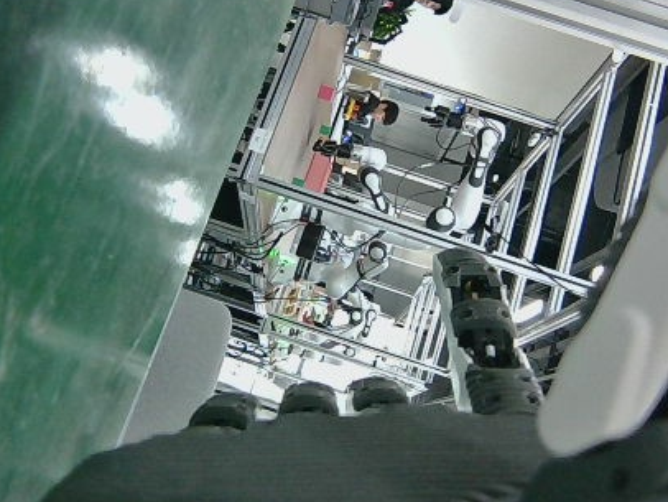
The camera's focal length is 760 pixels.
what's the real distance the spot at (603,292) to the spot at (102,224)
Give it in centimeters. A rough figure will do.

14 cm

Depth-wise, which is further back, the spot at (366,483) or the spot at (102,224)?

the spot at (102,224)

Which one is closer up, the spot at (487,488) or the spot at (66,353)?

the spot at (487,488)

